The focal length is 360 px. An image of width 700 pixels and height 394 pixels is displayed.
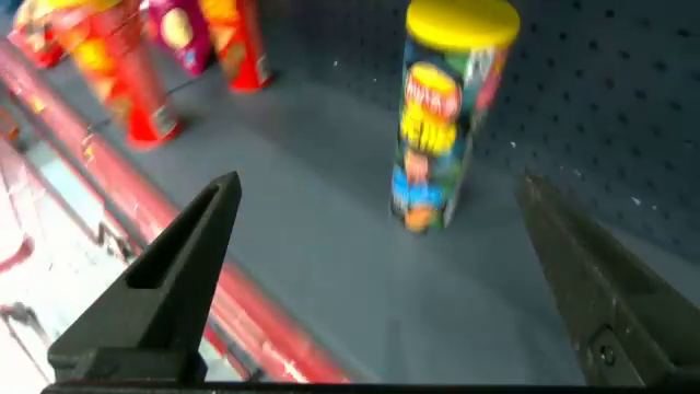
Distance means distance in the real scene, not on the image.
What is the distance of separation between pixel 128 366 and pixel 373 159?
0.401 metres

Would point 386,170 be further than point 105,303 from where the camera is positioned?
Yes

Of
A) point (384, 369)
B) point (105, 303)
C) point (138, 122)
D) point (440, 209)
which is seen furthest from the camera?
point (138, 122)

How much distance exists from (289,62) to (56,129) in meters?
0.358

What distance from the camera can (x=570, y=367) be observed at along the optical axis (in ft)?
0.936

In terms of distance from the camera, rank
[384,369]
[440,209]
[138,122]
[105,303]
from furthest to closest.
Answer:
1. [138,122]
2. [440,209]
3. [384,369]
4. [105,303]

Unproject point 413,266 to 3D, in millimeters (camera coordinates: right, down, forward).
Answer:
(60, 65, 344)

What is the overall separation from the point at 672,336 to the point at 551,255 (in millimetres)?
36

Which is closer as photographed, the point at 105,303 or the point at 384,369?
the point at 105,303

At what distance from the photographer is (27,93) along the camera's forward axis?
0.563 metres

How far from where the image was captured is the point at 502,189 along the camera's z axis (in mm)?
408

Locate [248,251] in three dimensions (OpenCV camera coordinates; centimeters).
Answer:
(-10.1, 5.2, 35.8)

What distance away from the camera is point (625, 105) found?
319 millimetres

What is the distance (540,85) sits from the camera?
0.359 m

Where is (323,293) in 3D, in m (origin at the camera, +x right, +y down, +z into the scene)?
(-0.025, 0.086, 0.326)

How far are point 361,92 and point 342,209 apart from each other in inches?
8.38

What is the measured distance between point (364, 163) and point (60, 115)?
17.59 inches

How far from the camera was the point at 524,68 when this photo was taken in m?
0.356

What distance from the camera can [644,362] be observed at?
67 mm

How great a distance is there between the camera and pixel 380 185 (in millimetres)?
421

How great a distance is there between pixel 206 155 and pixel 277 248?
0.174 meters

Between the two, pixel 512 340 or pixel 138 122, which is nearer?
pixel 512 340

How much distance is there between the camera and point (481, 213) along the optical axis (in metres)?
0.385
